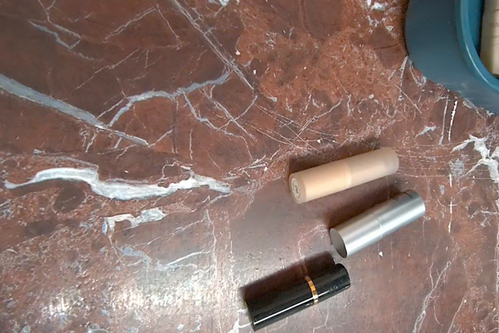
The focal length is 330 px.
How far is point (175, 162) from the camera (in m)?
0.214
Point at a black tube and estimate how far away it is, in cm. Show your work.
Position in the image: (311, 290)
Edge pixels: (250, 316), (348, 274)
Size in the image = sqrt((348 - 250)^2 + (316 - 274)^2) = 107 px
Real size ≈ 7.7 cm
Distance = focal length * real size / size in the image = 330 * 7.7 / 107 = 23.7 cm
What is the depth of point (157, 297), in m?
0.222
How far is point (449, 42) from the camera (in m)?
0.209
